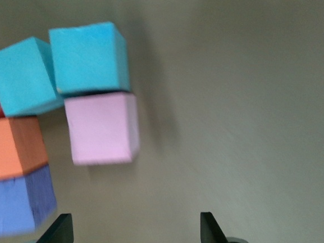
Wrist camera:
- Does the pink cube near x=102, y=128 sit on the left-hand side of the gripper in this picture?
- yes
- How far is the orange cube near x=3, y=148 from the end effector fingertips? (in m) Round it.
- Around 0.16 metres to the orange cube near x=3, y=148.
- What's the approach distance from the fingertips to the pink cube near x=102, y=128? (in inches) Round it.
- Close to 2 inches.
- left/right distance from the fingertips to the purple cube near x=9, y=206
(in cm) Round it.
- For the purple cube near x=9, y=206: 14 centimetres to the left.
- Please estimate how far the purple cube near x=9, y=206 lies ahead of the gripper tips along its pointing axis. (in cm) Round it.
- 7 centimetres ahead.
